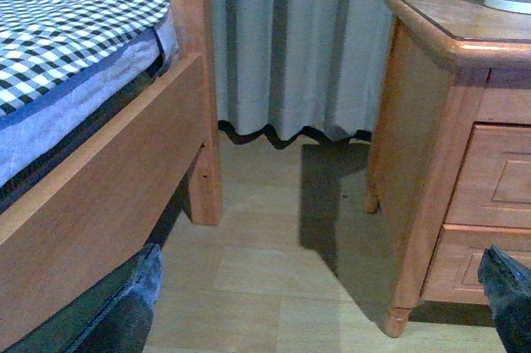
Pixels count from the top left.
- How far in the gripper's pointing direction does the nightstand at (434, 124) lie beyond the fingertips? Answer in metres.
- Close to 0.364 m.
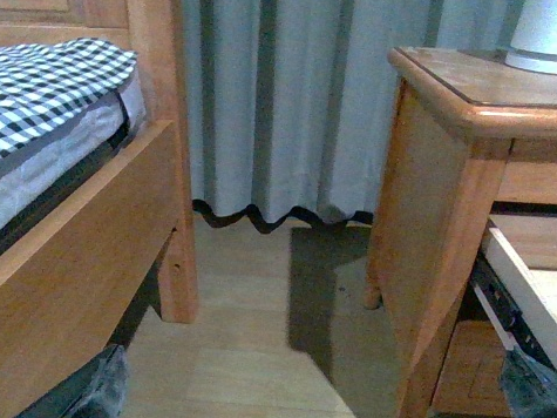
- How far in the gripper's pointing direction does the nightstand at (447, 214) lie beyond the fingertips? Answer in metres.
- Close to 0.360 m.
